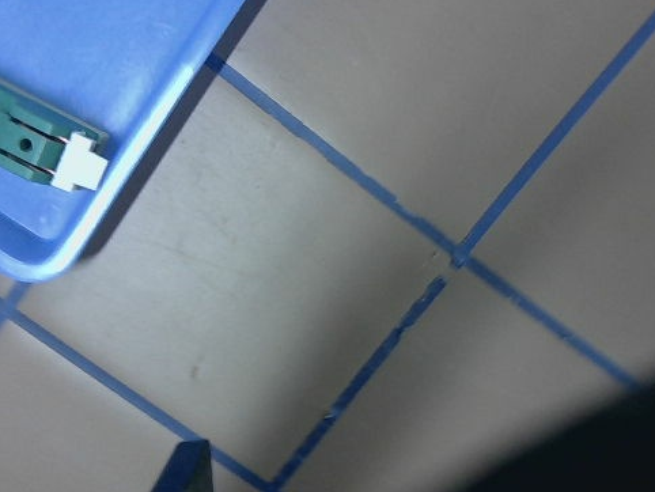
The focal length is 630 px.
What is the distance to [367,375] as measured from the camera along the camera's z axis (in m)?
0.481

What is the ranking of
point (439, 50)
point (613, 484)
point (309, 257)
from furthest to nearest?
point (613, 484), point (309, 257), point (439, 50)

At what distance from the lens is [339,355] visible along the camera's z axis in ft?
1.570

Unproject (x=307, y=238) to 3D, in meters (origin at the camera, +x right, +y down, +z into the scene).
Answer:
(-0.014, -0.006, 0.462)

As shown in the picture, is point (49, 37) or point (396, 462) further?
point (396, 462)

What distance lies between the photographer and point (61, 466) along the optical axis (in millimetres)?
500

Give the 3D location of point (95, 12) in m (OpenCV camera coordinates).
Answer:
(-0.159, -0.160, 0.434)

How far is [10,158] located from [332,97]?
0.214m

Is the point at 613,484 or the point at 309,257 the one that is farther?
the point at 613,484

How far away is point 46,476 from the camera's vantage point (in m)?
0.501

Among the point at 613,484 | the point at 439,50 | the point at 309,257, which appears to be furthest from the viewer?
the point at 613,484

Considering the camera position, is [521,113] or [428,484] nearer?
[521,113]

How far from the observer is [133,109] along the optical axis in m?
0.445

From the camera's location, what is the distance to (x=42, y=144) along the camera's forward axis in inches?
15.96

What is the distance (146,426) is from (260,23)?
0.311 m

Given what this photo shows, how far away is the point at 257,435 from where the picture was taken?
492 mm

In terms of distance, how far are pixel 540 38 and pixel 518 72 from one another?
0.027m

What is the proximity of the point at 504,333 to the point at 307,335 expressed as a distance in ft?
0.486

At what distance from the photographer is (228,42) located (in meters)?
0.437

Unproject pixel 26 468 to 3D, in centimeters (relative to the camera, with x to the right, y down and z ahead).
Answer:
(-23.2, 17.1, 50.0)

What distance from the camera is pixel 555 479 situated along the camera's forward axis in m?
0.494

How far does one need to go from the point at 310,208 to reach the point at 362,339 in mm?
106

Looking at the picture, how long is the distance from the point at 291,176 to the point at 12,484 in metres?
0.324
